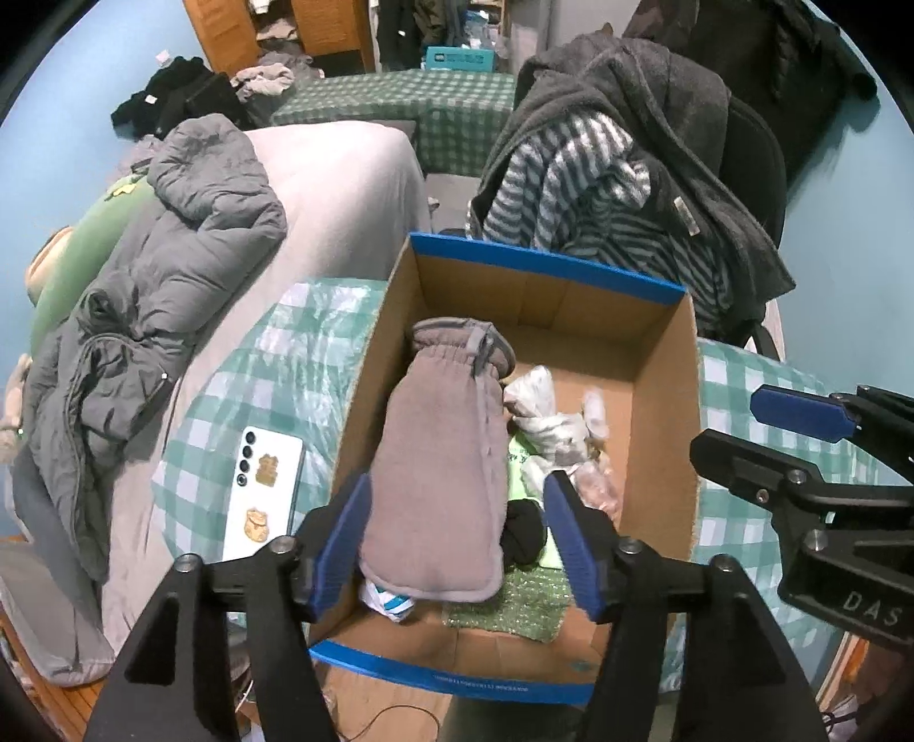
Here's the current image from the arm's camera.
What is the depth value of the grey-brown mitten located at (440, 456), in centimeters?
23.8 centimeters
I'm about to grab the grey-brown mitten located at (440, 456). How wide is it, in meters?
0.094 meters
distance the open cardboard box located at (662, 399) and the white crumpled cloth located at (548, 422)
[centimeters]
9.9 centimeters
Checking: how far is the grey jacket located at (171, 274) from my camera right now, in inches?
21.6 inches
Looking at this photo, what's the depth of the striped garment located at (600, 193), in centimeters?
34.8 centimeters
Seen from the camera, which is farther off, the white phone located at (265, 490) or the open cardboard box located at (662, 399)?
the white phone
